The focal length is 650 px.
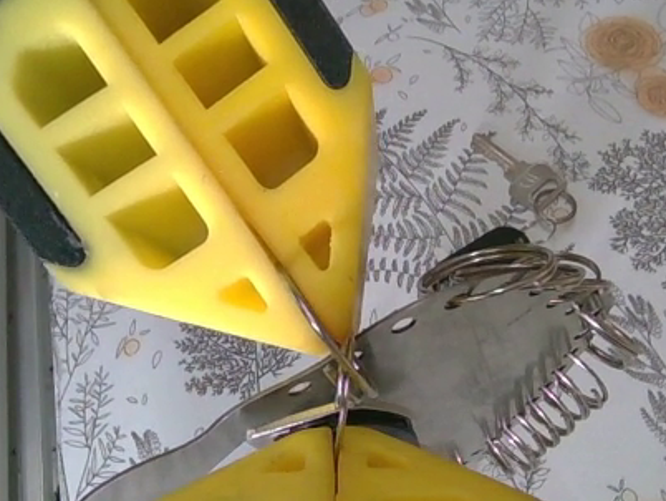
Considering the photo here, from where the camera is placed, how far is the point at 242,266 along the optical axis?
8.7cm

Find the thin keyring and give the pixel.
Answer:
[342, 390]

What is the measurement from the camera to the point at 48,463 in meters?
0.282

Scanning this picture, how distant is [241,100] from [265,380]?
0.678 feet

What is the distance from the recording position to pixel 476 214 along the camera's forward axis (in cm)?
30.2

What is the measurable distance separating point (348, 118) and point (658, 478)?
0.705 ft

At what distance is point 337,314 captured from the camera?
91mm

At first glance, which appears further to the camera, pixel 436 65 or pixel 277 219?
pixel 436 65

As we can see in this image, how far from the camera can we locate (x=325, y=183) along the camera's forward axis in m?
0.088

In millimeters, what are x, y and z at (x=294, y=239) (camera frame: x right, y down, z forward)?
(-5, -2, 88)

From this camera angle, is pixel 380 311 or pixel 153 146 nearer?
pixel 153 146

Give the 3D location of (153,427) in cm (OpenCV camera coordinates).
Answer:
(-7.5, 7.4, 27.4)

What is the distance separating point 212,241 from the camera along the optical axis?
0.086m

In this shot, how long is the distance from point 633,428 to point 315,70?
0.717 ft

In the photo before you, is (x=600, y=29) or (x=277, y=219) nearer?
(x=277, y=219)

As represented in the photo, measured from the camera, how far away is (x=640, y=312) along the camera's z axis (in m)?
0.269

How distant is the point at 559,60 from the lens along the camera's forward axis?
0.342 m

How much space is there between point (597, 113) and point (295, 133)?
0.273 m
